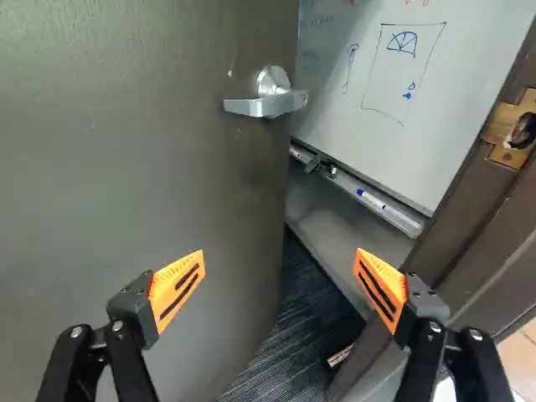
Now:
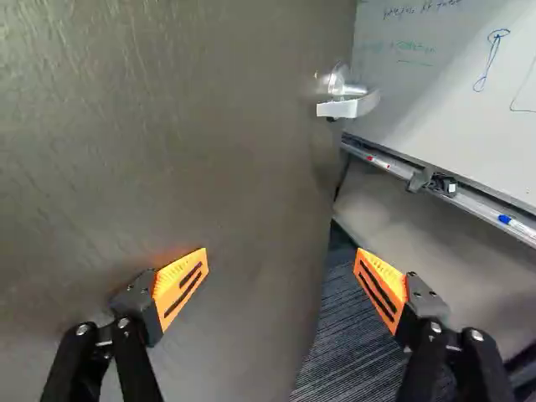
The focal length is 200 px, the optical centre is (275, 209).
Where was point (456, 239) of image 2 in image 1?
[350, 215]
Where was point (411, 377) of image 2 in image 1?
on the gripper
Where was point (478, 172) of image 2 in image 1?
[348, 157]
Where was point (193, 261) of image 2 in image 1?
moved
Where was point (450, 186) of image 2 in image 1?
[333, 169]
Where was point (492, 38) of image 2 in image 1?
[350, 51]
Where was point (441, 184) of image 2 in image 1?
[329, 168]
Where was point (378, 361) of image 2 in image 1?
[288, 318]
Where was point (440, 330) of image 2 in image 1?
on the gripper
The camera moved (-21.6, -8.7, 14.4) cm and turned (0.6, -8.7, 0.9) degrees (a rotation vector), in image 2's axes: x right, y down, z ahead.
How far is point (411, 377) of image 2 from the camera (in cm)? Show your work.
Same point in image 1: it moves with the camera, so can't triangulate
Depth by eye ≈ 8.2 cm
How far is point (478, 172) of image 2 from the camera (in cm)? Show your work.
Same point in image 1: (348, 157)
Lens distortion: too large to triangulate
Depth by eye ≈ 59.3 cm
